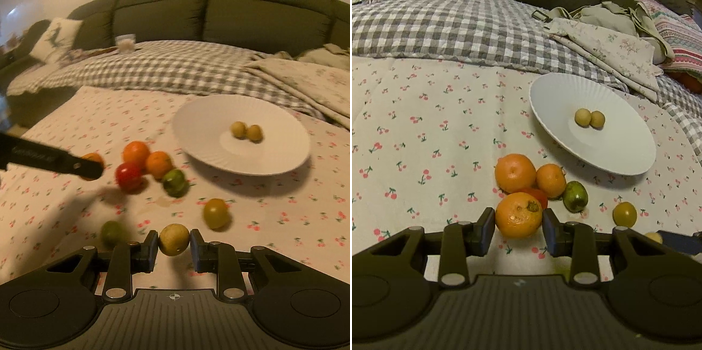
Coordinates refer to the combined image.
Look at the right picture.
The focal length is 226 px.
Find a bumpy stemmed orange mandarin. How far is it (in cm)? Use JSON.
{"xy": [519, 214], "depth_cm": 14.0}
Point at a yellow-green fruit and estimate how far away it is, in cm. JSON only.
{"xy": [624, 214], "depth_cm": 23.5}
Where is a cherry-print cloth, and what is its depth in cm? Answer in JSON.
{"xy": [370, 145], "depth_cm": 22.7}
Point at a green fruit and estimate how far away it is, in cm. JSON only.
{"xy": [575, 200], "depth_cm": 23.4}
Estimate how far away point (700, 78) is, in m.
0.543
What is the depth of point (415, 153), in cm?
23.9
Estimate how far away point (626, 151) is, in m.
0.317
